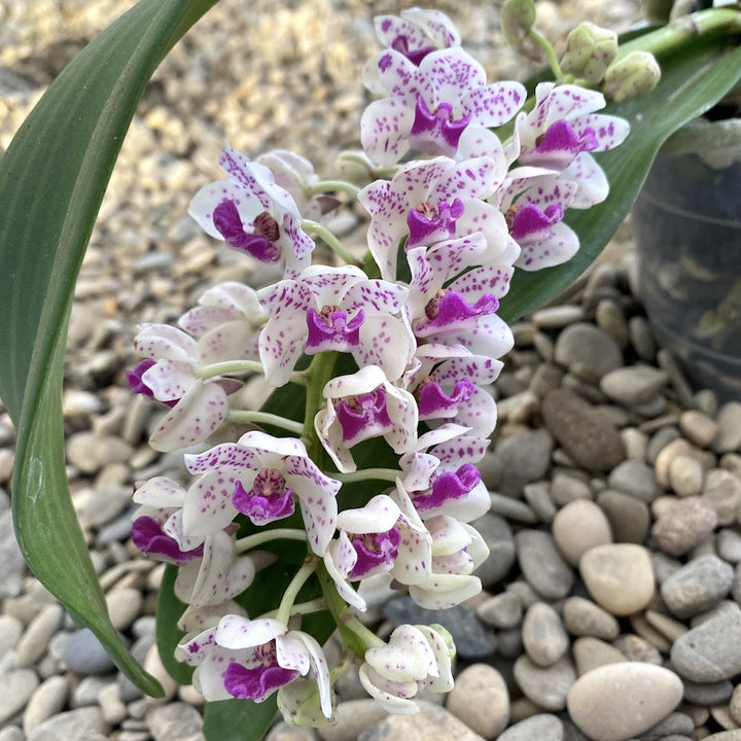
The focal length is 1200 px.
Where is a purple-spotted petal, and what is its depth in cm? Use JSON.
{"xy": [314, 500], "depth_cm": 21.7}
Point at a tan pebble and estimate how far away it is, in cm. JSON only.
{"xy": [619, 576], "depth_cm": 30.2}
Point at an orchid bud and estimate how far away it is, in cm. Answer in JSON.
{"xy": [589, 51], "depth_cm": 27.0}
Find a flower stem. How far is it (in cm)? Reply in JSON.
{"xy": [316, 400], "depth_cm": 23.2}
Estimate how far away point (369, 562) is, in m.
0.213
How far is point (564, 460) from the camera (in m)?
0.347
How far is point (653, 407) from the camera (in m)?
0.360
